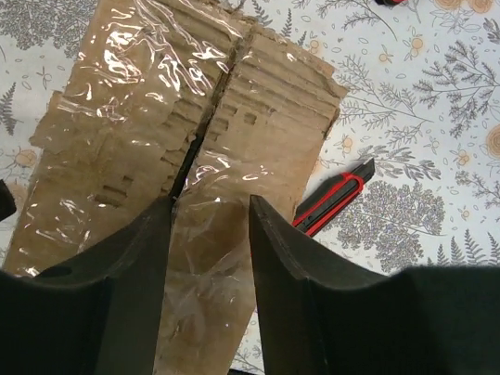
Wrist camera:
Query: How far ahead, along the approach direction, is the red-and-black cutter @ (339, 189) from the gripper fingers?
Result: In the pointing direction, the distance still to close between the jaws and the red-and-black cutter @ (339, 189) is 137 mm.
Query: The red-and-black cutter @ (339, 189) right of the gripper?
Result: Yep
